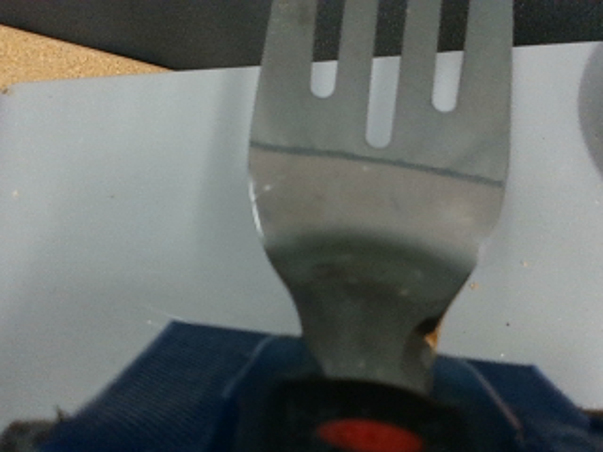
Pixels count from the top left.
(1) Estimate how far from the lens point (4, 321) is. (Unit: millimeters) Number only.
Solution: 150
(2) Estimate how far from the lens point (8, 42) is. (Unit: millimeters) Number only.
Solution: 482
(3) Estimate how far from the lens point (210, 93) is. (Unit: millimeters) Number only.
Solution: 178
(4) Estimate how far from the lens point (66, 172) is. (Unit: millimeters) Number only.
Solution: 166
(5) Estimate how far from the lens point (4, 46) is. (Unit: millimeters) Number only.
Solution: 481
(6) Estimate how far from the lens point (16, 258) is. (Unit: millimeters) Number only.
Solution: 156
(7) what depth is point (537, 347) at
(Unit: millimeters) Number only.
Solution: 148
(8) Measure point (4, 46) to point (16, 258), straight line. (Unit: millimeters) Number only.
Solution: 401
